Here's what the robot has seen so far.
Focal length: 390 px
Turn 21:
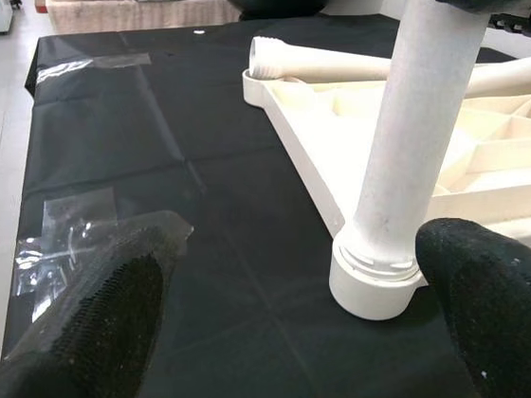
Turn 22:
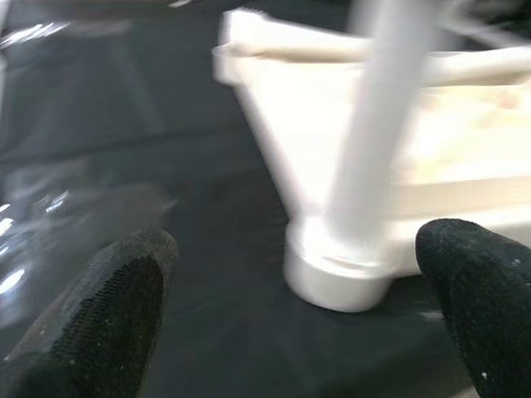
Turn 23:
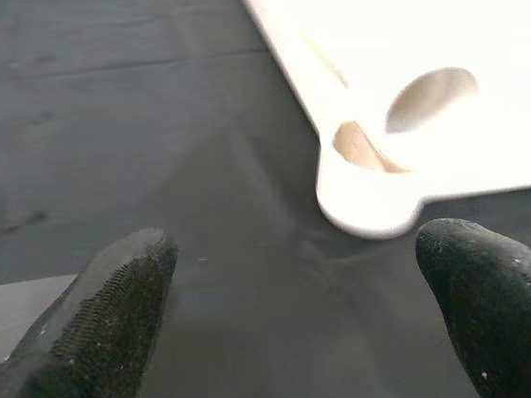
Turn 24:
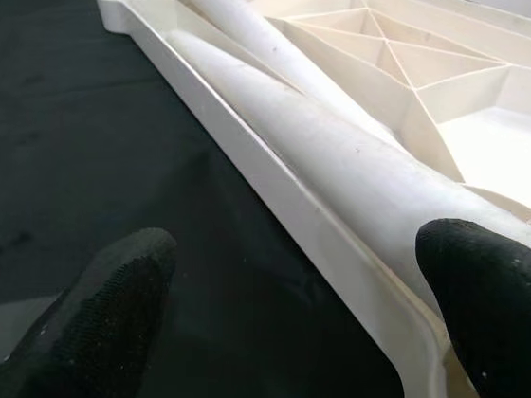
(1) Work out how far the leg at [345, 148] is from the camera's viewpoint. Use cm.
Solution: 14.6 centimetres
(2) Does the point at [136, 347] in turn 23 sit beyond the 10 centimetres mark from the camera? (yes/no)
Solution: no
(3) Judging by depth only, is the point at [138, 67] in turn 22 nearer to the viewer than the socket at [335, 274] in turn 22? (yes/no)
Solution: no
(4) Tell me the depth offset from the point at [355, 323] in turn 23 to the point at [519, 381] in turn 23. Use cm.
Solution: -13.9 centimetres
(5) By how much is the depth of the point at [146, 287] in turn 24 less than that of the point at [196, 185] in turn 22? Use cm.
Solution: 23.6 centimetres
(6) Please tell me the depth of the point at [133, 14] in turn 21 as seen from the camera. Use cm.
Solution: 100.0 centimetres
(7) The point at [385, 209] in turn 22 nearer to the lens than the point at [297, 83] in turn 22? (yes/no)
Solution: yes
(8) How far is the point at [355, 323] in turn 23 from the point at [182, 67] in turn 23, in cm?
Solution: 28.8 centimetres
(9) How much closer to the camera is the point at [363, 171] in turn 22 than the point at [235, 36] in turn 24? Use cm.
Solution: 6.7 centimetres
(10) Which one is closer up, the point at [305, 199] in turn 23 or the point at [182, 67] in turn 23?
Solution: the point at [305, 199] in turn 23
